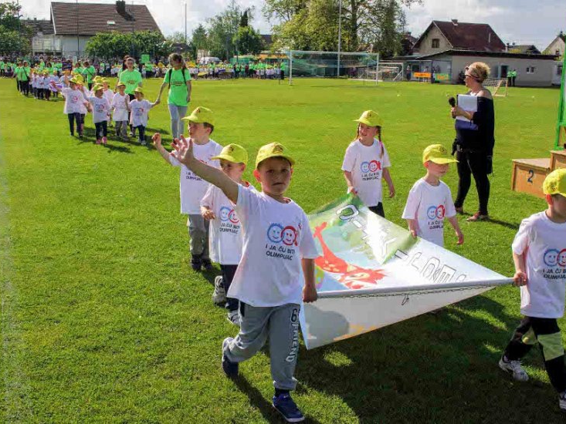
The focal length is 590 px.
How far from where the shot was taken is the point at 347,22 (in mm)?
71664

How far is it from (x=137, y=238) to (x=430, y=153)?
14.5 feet

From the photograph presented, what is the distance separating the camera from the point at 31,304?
5.99 m

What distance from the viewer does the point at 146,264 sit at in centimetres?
722

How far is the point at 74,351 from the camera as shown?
5.06 m

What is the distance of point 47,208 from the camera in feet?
32.1

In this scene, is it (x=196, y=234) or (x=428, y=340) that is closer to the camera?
(x=428, y=340)

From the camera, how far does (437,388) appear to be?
15.0ft

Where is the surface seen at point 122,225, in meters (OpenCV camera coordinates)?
(-2.39, 0.20, 8.83)

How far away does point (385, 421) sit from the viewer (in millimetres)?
4150

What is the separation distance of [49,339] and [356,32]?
71360 mm

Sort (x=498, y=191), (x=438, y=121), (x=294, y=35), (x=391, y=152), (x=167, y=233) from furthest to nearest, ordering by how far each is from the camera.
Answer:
1. (x=294, y=35)
2. (x=438, y=121)
3. (x=391, y=152)
4. (x=498, y=191)
5. (x=167, y=233)

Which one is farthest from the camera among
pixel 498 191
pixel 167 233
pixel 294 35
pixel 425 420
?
pixel 294 35

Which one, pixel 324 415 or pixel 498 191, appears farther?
pixel 498 191

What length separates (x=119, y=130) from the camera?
17.9m

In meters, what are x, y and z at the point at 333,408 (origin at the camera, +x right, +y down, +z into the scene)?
(0.37, 1.44, 4.29)

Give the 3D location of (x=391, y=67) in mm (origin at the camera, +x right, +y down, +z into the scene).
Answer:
(11366, -15220, 61774)

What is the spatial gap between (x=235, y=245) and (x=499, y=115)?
2330cm

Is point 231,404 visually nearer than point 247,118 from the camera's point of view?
Yes

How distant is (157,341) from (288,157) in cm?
233

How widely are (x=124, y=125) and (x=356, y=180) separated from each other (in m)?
12.3

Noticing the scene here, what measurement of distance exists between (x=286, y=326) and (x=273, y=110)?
2259 centimetres

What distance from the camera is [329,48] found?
2804 inches
